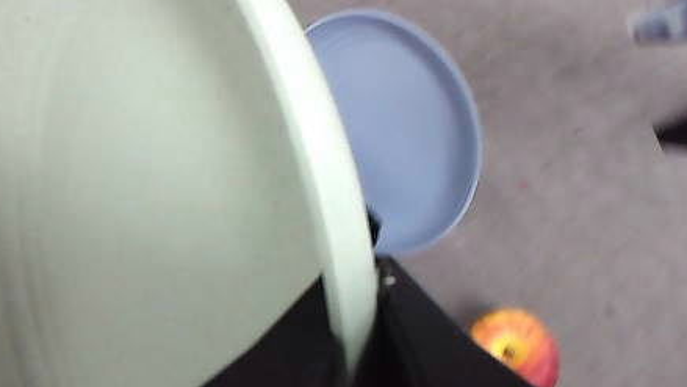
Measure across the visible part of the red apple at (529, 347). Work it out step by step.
Real size: about 6.3 cm
Opposite edges: (484, 313), (557, 368)
Size in pixels = sqrt((557 - 484)^2 + (368 - 313)^2) = 91 px
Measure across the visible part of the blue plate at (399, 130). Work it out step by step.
Real size: about 18.1 cm
Opposite edges: (371, 9), (444, 233)
Size in pixels = sqrt((444 - 371)^2 + (233 - 9)^2) = 236 px
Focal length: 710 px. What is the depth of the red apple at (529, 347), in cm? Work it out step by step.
Distance = focal length * real size / size in pixels = 710 * 6.3 / 91 = 49.2 cm
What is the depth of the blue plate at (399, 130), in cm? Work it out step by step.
Distance = focal length * real size / size in pixels = 710 * 18.1 / 236 = 54.5 cm
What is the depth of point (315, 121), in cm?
10.4
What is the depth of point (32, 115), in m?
0.21
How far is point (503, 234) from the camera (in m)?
0.64
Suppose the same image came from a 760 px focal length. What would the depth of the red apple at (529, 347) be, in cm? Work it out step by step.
Distance = focal length * real size / size in pixels = 760 * 6.3 / 91 = 52.6 cm
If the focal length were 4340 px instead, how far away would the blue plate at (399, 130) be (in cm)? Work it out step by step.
Distance = focal length * real size / size in pixels = 4340 * 18.1 / 236 = 332.9 cm
